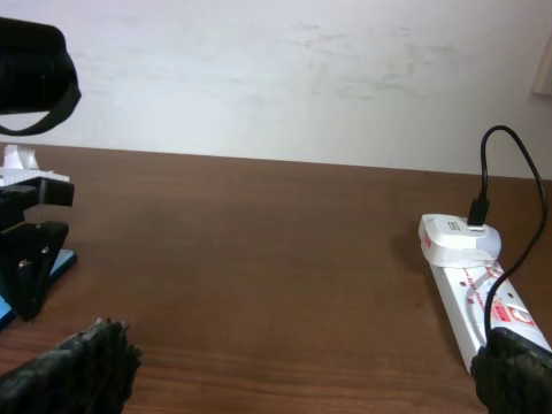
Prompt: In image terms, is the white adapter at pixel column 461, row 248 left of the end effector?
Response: Nope.

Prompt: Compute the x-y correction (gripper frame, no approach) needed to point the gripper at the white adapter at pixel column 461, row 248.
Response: Right 5.6 inches / down 4.3 inches.

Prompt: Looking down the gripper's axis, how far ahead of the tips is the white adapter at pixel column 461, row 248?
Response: 9.0 inches.

